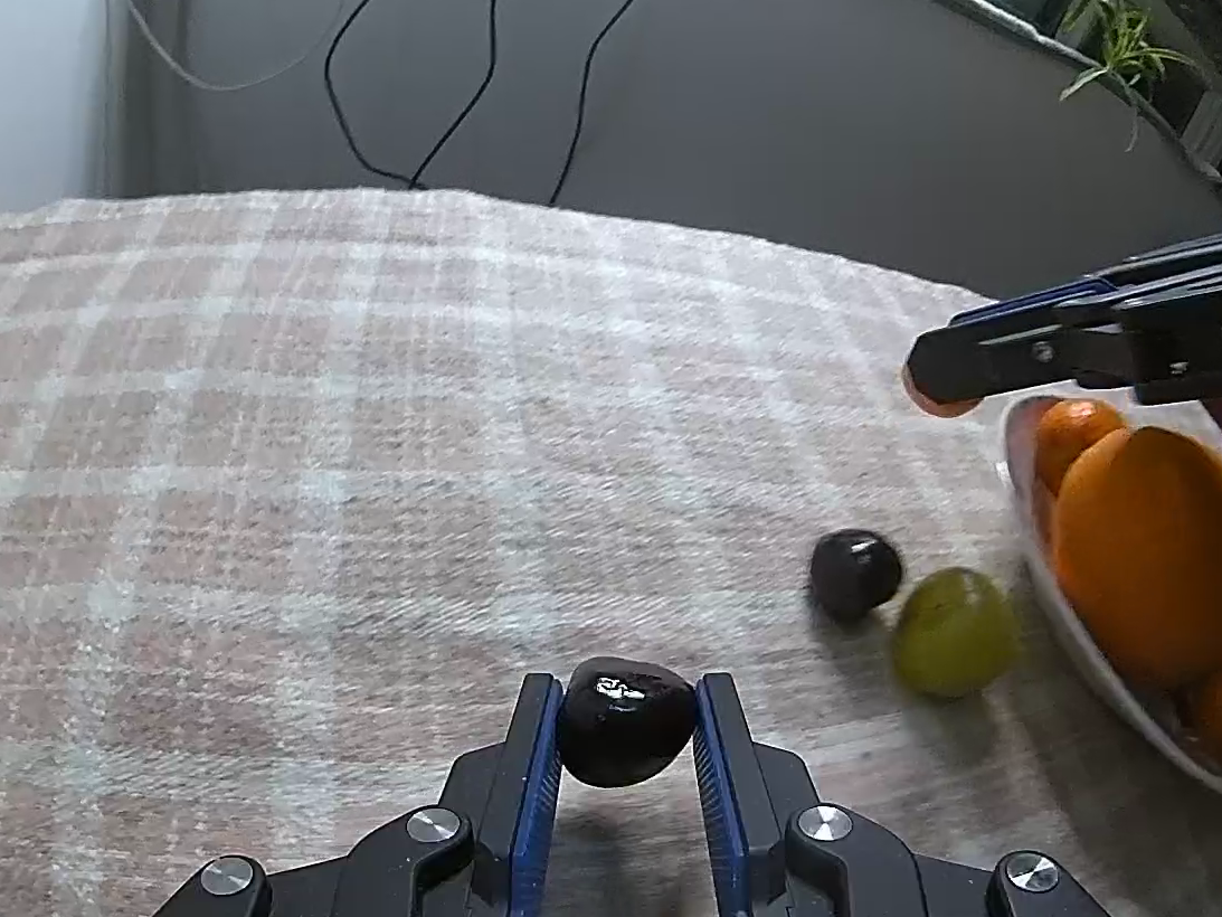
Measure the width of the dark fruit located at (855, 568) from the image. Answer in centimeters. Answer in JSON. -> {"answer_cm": 2.5}
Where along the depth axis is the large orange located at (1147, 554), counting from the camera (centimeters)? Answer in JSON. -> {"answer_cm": 14.4}
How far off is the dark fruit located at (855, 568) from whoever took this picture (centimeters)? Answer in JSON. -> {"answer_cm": 17.0}
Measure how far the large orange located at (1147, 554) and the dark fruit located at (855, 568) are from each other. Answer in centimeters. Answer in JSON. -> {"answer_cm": 8.3}
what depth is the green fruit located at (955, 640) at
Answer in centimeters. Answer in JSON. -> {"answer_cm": 15.6}
